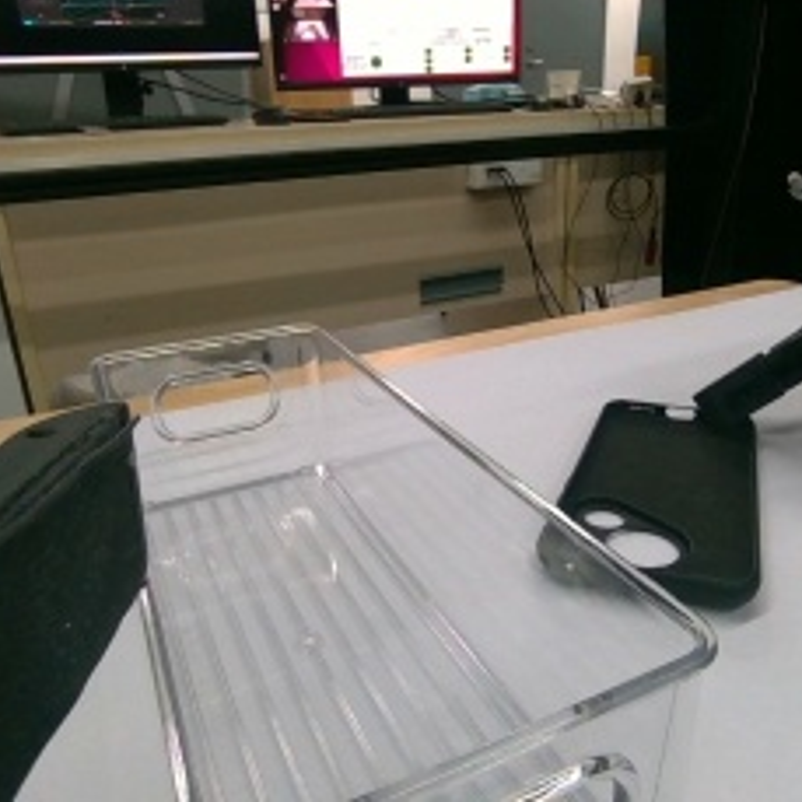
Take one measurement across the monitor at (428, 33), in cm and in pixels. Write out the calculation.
True span ≈ 59.1 cm
Opposite edges: (271, 33), (520, 33)
Apparent span = 520 − 271 = 249 px
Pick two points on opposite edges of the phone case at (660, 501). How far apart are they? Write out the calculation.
True span ≈ 8.0 cm
Opposite edges: (567, 484), (757, 519)
Apparent span = √((757 − 567)² + (519 − 484)²) = 193 px
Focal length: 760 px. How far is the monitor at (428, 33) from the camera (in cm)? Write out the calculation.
Distance from the camera = focal length × true span / apparent span = 760 × 59.1 / 249 = 180.4 cm
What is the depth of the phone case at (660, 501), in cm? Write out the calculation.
Distance from the camera = focal length × true span / apparent span = 760 × 8.0 / 193 = 31.5 cm
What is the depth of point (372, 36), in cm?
176.5
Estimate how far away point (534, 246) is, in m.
1.739
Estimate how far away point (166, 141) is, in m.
1.334
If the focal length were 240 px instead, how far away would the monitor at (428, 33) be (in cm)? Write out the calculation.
Distance from the camera = focal length × true span / apparent span = 240 × 59.1 / 249 = 57.0 cm
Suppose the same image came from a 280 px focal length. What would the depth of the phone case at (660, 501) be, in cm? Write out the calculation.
Distance from the camera = focal length × true span / apparent span = 280 × 8.0 / 193 = 11.6 cm
